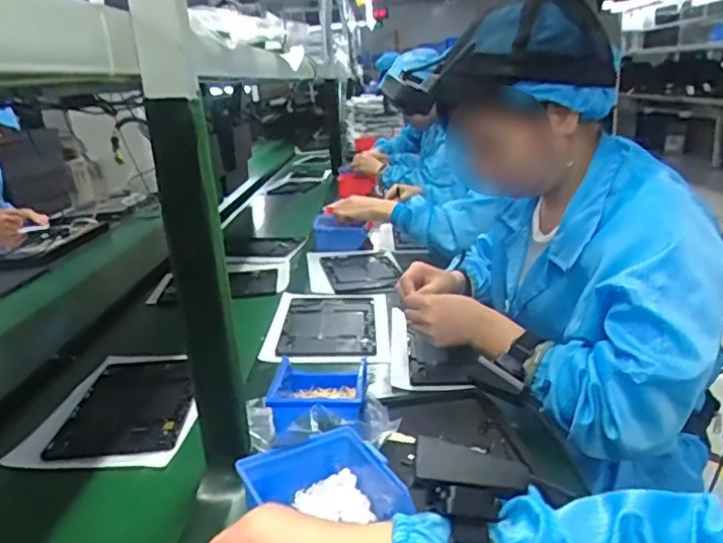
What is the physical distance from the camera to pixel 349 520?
22.41 inches

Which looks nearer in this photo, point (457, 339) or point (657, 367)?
point (657, 367)

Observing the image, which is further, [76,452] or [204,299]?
[76,452]

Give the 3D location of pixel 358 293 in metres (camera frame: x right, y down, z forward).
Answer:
(-0.005, 0.042, 1.141)

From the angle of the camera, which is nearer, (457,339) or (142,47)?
(142,47)

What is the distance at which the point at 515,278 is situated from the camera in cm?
85.9

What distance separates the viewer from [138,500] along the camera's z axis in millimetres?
644

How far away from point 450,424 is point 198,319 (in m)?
0.31

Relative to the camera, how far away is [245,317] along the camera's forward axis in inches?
44.82

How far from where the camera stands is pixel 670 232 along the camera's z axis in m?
0.62

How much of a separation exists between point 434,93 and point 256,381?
457 millimetres

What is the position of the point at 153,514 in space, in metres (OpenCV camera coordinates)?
(-0.221, 0.258, 0.634)

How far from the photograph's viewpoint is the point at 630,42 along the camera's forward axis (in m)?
2.50

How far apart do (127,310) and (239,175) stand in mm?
822

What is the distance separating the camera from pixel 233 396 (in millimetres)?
614

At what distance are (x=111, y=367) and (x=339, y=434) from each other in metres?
0.47

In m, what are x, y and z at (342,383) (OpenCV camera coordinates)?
(-0.024, 0.144, 0.770)

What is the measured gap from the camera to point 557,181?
28.32 inches

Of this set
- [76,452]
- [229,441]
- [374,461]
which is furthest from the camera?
[76,452]

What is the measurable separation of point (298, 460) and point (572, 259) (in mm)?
401

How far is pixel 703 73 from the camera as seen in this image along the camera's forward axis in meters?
2.48

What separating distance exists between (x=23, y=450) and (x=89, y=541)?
138 millimetres

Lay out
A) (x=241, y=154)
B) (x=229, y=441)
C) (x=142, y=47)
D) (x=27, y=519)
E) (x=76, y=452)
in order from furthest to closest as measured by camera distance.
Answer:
(x=241, y=154) > (x=27, y=519) > (x=76, y=452) > (x=229, y=441) > (x=142, y=47)
